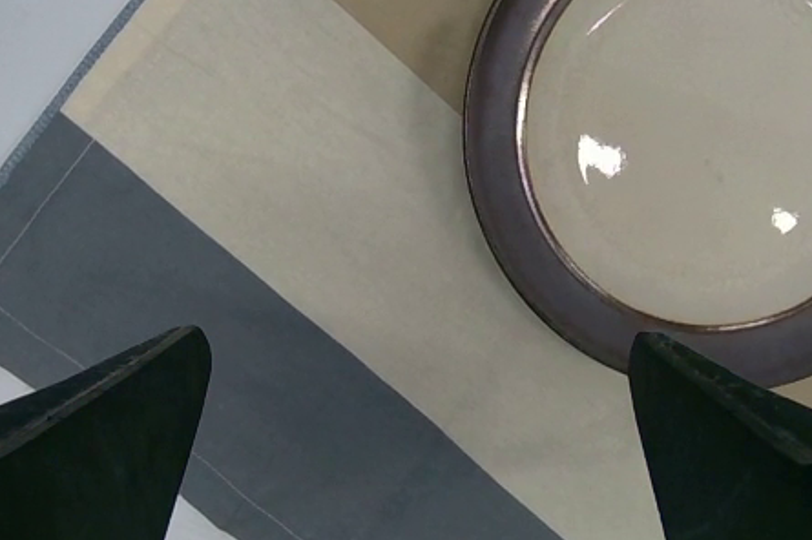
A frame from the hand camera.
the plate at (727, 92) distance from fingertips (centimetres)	22.3
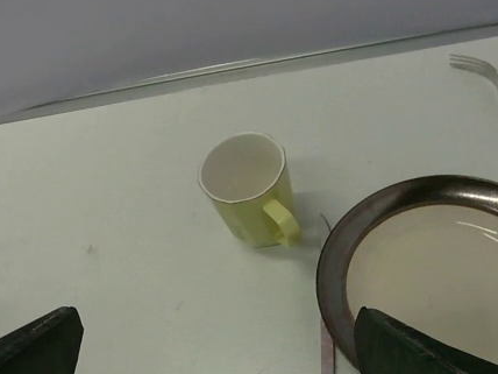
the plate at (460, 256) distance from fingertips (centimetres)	36.5
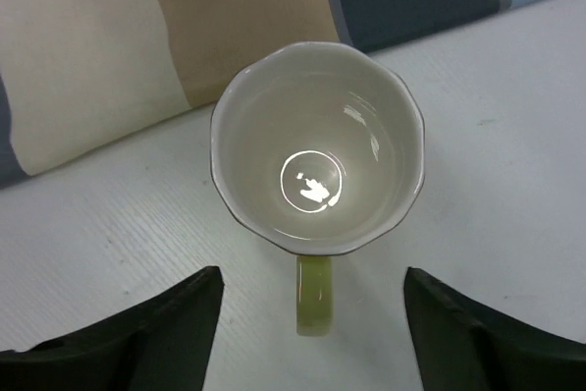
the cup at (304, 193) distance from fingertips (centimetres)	11.2
